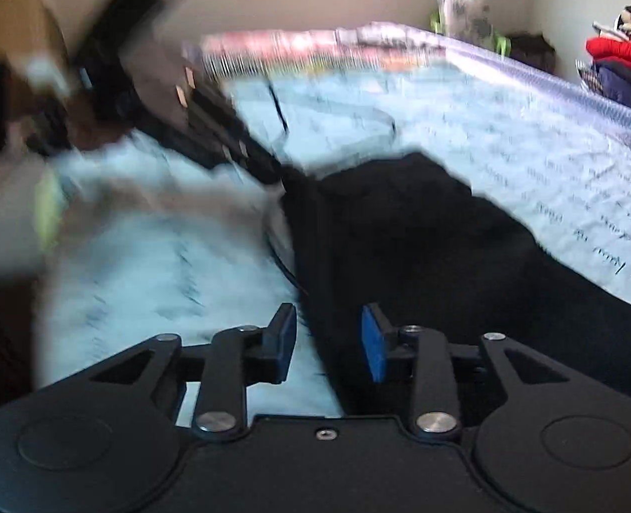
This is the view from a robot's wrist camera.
1. which is nearer, the spot at pixel column 605, row 85 or the spot at pixel column 501, row 82
spot at pixel column 501, row 82
2. How far away does the spot at pixel column 435, row 286 sit from the point where this was shot, in metres? Just the number.
0.215
3. Which is at a greater distance from the camera, the spot at pixel column 195, row 95 or the spot at pixel column 207, row 192?
spot at pixel column 207, row 192
4. Which object has the greater depth, the spot at pixel column 187, row 260 or the spot at pixel column 56, row 346?
spot at pixel column 187, row 260
5. If you measured straight from the spot at pixel column 435, row 286 to the spot at pixel column 501, row 82 with a ruler, what would you get, in metres? Just the number.
0.836
6. Report the point-to-point distance between the spot at pixel column 195, row 95 and the spot at pixel column 207, row 192. (Unit: metres) Just the number.
0.088
